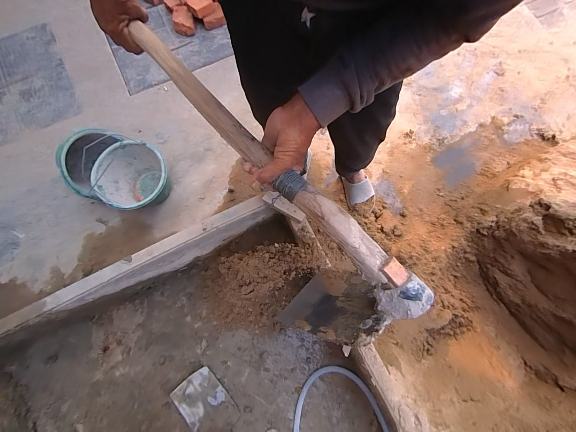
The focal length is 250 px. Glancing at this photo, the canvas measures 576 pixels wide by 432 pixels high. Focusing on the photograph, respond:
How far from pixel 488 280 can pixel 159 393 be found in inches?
49.84

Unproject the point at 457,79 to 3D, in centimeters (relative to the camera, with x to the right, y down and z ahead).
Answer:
(81.0, -65.2, 121.6)

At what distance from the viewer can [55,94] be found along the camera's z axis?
120.5cm

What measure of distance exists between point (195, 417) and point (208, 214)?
2.445 feet

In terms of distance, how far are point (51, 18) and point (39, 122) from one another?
0.568m

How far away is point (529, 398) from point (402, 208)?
2.269 ft

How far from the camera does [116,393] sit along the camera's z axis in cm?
92.4

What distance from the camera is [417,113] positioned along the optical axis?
1190mm

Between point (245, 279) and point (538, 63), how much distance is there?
1701mm

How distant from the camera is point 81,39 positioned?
1254mm

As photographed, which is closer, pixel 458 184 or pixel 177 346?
pixel 177 346

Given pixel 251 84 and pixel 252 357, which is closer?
pixel 251 84

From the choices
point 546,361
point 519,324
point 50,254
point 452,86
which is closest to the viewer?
point 546,361

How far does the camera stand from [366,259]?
1.148ft

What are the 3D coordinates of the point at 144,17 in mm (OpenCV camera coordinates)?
(-267, -368, 471)

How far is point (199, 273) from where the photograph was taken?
39.63 inches

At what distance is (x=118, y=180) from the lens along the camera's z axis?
1044 mm

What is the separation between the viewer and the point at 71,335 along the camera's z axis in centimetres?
93.9

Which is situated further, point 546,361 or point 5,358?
point 5,358

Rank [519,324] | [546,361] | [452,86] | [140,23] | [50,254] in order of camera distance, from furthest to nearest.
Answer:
[452,86] → [50,254] → [519,324] → [546,361] → [140,23]

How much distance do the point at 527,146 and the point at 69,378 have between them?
2086 mm

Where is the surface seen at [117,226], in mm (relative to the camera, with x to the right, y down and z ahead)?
(-716, 43, 1070)

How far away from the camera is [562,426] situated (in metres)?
0.605
